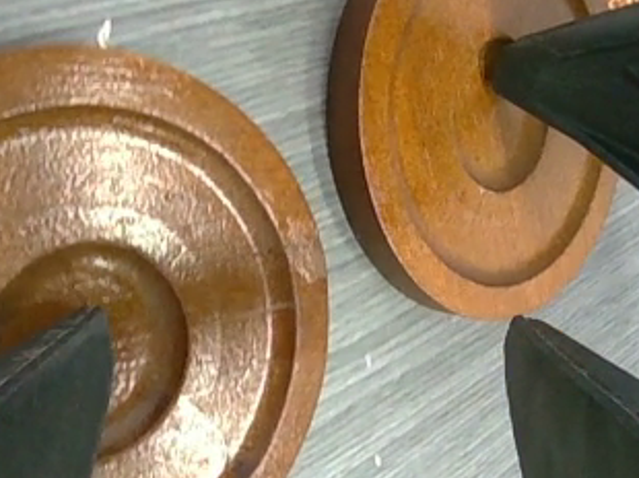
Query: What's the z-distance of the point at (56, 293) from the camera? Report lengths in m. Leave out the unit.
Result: 0.144
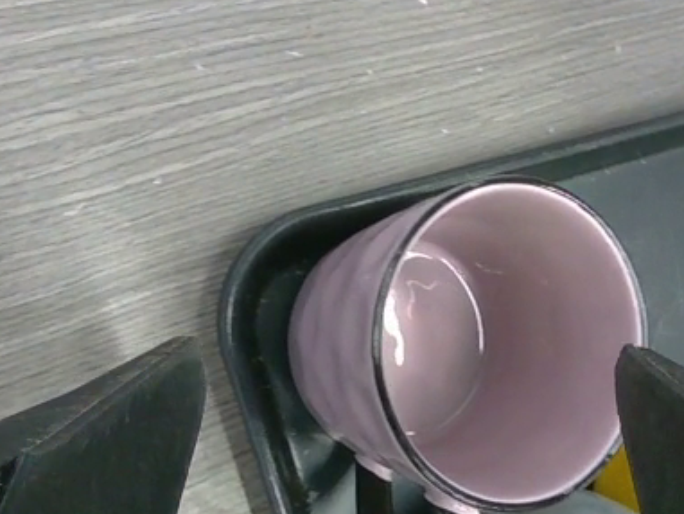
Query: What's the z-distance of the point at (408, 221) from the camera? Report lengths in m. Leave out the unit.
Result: 0.180
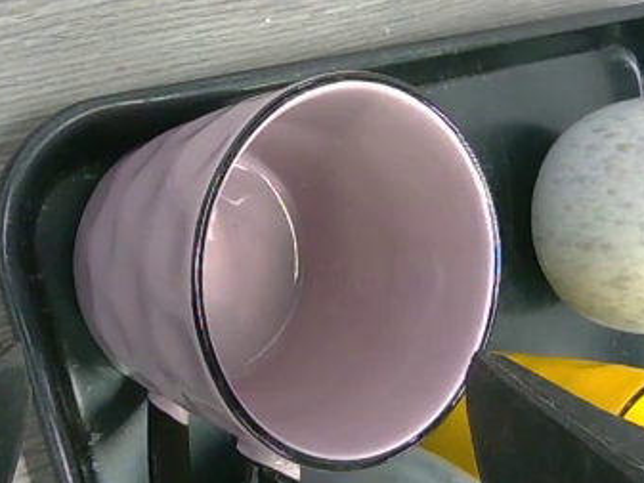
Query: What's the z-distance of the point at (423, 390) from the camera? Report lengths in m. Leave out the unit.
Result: 0.189
